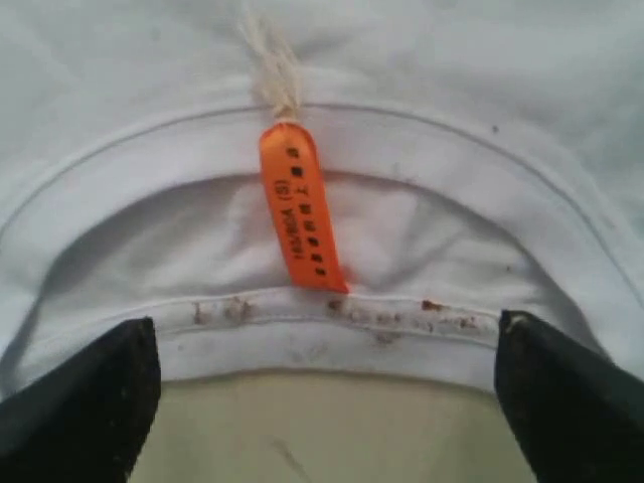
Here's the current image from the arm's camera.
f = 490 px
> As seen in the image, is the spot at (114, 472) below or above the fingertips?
below
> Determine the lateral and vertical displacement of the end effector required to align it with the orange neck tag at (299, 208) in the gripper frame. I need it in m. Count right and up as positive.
[-0.007, +0.032]
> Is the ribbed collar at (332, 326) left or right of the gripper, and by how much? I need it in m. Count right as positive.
+0.002
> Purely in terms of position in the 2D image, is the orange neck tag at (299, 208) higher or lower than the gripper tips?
higher
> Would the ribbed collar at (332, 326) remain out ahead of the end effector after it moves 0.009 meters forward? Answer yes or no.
yes
